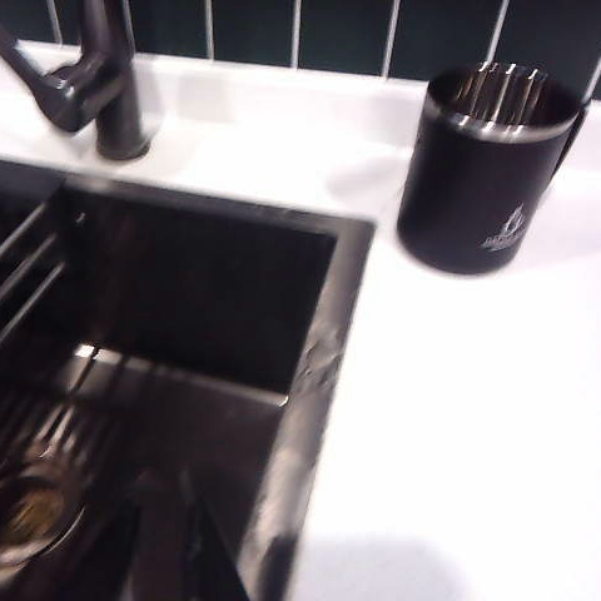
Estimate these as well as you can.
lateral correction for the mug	right
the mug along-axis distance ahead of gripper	25.6 centimetres
